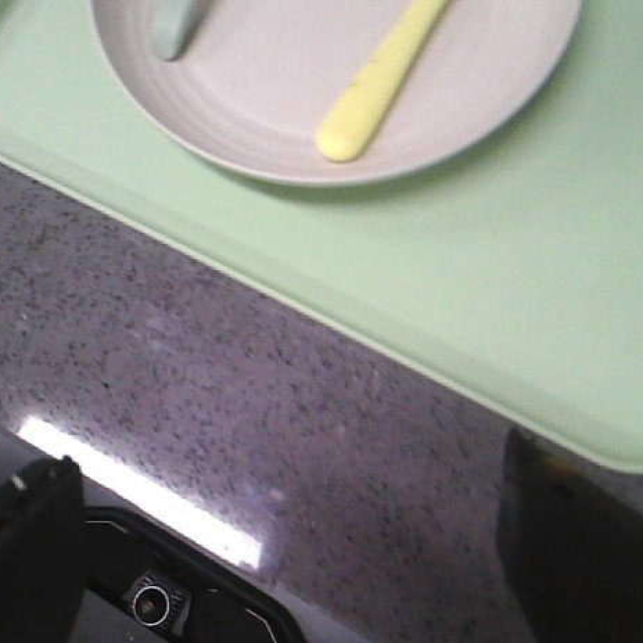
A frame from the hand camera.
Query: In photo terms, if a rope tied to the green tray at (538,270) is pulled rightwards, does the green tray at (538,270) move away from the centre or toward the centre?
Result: away from the centre
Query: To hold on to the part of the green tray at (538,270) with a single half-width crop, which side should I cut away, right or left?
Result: left
